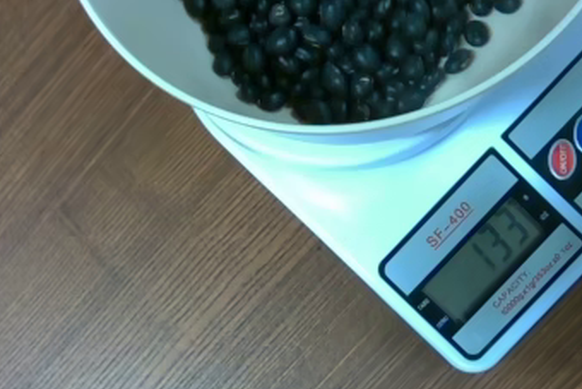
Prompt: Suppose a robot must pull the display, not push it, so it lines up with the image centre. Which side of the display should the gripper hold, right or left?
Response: Left.

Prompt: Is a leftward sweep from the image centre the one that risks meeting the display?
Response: No.

